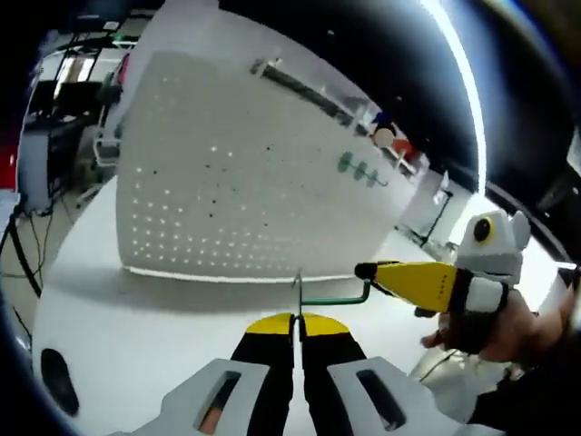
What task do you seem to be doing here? Handling a small hook-like part with two grippers, perhaps to put it on the pegboard.
distance from camera to the pegboard seen at column 245, row 191? 29.7 centimetres.
Can you measure point column 413, row 84 to the pegboard seen at column 245, row 191? 307.6 centimetres.
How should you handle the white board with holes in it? gently, without knocking it over
What's the straight distance from point column 428, row 196 over to point column 176, row 300? 578.6 centimetres.
Looking at this photo, what's the depth of point column 428, row 196? 439.2 centimetres.
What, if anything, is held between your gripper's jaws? a thin metal piece
